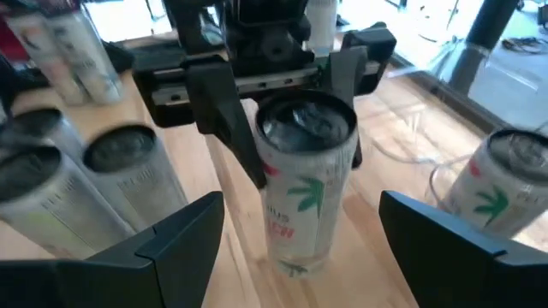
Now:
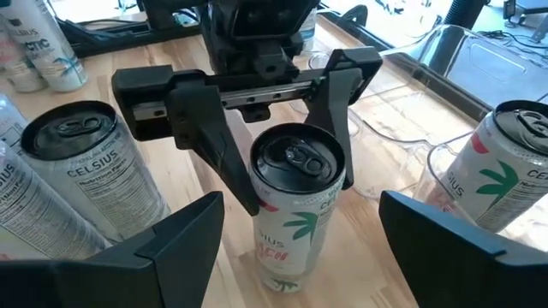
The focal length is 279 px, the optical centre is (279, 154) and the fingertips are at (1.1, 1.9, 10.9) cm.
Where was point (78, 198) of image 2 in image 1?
[123, 205]
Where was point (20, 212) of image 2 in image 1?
[79, 215]
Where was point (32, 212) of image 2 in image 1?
[87, 216]
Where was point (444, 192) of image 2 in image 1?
[446, 210]
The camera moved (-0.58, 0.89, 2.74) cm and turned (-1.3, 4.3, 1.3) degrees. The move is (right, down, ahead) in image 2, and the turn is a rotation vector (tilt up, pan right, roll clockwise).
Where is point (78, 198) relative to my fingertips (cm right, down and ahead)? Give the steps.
Match in image 1: (123, 205)
Lens distortion: small
Without the rotation = (123, 205) rotated by (1.3, -4.3, -1.3) degrees = (96, 205)
Disparity in x = 96 - 78 = 18 px
Pixels from centre = 96 - 279 = -183 px
Depth = (focal length · move right - pixels from centre · move ahead) / disparity = (279 · (-0.58) - (-183) · 2.74) / 18 = (-161.82 - (-501.42)) / 18 = 339.6 / 18 = 18.9 cm
Right of the camera ≈ -13.8 cm
Down from the camera ≈ 3.0 cm
Offset = (right, down, depth) - fingertips = (-13.8, 3.0, 18.9) - (1.1, 1.9, 10.9) = (-14.9, 1.1, 8.0) cm
If I closed now, would that point be between the fingertips? no
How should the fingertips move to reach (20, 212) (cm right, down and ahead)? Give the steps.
Match in image 1: (79, 215)
Lens distortion: small
Without the rotation = (79, 215) rotated by (1.3, -4.3, -1.3) degrees = (48, 217)
Disparity in x = 48 - 20 = 28 px
Pixels from centre = 48 - 279 = -231 px
Depth = (focal length · move right - pixels from centre · move ahead) / disparity = (279 · (-0.58) - (-231) · 2.74) / 28 = (-161.82 - (-632.94)) / 28 = 471.12 / 28 = 16.8 cm
Right of the camera ≈ -15.8 cm
Down from the camera ≈ 3.6 cm
Offset = (right, down, depth) - fingertips = (-15.8, 3.6, 16.8) - (1.1, 1.9, 10.9) = (-16.9, 1.7, 5.9) cm
If I closed now, would that point be between the fingertips? no
